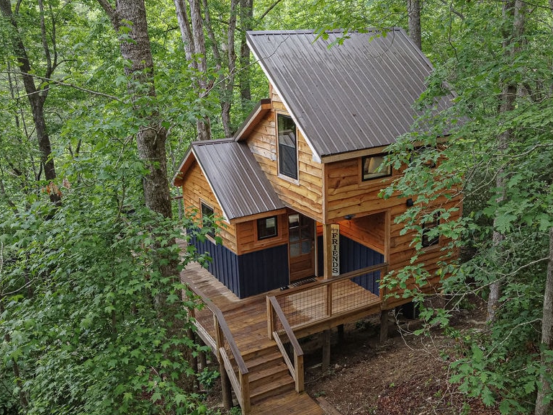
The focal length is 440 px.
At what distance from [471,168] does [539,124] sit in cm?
107

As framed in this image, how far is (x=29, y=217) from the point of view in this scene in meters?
5.55

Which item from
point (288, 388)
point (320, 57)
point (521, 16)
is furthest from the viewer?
point (320, 57)

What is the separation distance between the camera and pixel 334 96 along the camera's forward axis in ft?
33.4

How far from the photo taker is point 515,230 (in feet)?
20.1

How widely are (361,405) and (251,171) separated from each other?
6.28 meters

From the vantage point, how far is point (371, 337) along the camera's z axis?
38.3 ft

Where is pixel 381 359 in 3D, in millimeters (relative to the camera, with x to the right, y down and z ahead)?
(2492, 3573, 10279)

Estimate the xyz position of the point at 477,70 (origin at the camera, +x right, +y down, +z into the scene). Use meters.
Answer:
(3.00, -2.04, 6.45)

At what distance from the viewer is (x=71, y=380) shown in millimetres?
5946

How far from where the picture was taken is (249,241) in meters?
11.3

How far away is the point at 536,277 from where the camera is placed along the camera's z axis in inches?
239

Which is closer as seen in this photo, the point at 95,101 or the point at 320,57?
the point at 95,101

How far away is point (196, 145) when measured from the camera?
39.5 ft

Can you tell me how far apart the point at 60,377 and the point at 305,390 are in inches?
202

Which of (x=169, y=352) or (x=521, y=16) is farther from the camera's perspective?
(x=521, y=16)

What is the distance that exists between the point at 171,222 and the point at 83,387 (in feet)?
8.09

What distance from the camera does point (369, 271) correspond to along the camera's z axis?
34.3 ft

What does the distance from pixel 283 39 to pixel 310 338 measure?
7.97 meters

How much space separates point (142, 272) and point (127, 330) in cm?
86

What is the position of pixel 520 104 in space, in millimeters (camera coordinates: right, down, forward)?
(3747, -1573, 6560)

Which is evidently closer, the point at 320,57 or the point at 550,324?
the point at 550,324

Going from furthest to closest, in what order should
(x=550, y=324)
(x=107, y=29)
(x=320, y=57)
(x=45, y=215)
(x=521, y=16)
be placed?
(x=107, y=29)
(x=320, y=57)
(x=521, y=16)
(x=45, y=215)
(x=550, y=324)
